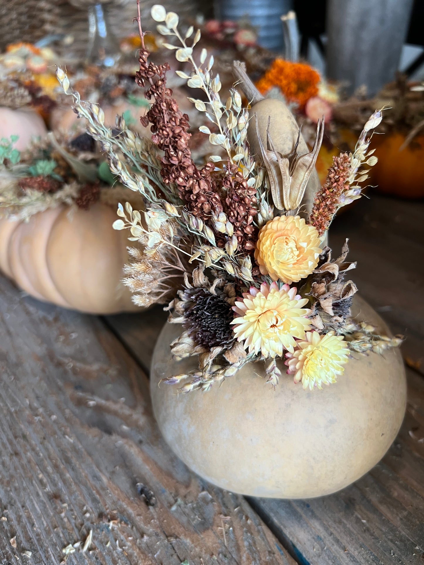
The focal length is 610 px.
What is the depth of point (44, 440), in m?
0.477
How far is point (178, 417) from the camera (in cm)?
39.9
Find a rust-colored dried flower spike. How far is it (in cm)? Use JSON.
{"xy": [241, 208], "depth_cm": 33.6}
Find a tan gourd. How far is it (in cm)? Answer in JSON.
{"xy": [281, 423], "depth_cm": 37.0}
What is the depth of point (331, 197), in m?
0.331
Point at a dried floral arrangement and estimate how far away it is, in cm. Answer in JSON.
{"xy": [238, 225], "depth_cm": 34.4}
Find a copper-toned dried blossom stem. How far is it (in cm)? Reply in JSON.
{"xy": [176, 141], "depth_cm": 31.7}
